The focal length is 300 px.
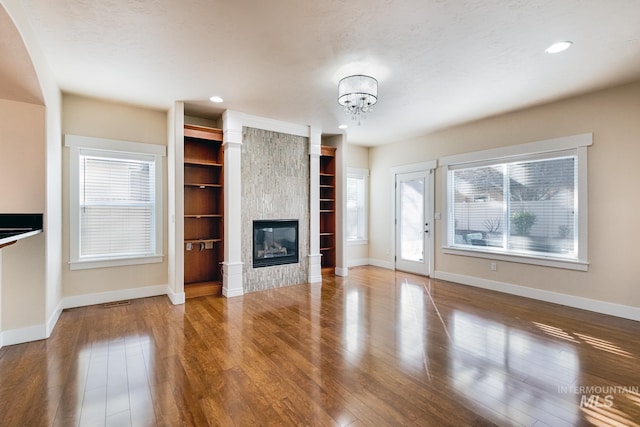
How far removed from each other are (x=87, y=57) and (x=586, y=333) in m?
5.83

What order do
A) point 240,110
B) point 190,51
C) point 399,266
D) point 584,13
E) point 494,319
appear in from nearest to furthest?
point 584,13
point 190,51
point 494,319
point 240,110
point 399,266

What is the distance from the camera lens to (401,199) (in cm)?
655

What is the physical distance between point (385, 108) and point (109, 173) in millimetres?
4075

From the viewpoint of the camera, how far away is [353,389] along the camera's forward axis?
7.14 ft

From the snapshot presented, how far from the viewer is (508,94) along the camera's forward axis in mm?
3926

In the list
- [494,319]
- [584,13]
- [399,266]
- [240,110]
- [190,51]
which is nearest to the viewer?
[584,13]

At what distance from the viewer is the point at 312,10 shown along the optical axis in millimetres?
2289

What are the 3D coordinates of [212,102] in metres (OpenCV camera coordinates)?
(-1.52, -1.57, 4.26)

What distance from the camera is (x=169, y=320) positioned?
357 cm

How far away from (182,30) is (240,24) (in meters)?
0.51

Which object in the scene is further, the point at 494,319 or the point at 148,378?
the point at 494,319

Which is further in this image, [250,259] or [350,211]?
[350,211]

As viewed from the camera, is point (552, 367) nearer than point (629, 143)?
Yes

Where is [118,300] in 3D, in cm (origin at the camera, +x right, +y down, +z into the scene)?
(-286, 123, 428)

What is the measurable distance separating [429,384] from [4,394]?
3.02m

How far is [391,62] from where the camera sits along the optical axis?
3084 mm

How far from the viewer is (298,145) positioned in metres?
5.33

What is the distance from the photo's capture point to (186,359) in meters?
2.62

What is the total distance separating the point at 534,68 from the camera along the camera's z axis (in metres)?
3.21

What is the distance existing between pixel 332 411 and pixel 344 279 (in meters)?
3.78

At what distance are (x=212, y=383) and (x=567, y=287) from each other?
4567mm

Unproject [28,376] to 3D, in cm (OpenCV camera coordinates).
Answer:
(-226, 127, 234)
